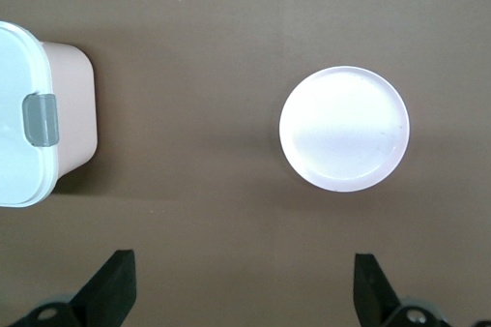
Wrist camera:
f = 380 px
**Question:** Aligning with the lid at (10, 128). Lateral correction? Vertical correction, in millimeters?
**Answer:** Left 318 mm; up 21 mm.

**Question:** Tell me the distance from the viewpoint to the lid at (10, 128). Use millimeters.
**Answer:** Around 467 mm.

